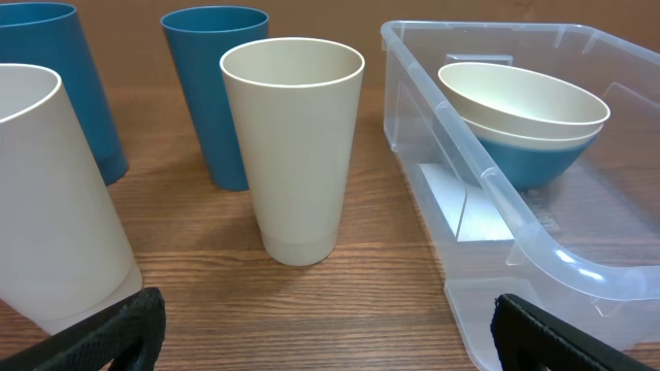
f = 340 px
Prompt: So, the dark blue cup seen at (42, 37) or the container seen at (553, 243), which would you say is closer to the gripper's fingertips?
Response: the container

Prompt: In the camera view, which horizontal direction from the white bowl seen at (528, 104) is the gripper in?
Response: left

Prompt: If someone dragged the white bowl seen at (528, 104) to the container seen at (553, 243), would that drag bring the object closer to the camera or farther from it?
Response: closer

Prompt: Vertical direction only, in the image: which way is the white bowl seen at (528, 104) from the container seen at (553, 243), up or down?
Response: up

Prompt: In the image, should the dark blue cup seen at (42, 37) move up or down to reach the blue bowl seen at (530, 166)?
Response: down

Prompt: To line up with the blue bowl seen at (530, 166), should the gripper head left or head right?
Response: right

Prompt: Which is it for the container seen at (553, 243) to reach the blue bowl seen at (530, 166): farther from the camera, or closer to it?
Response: farther

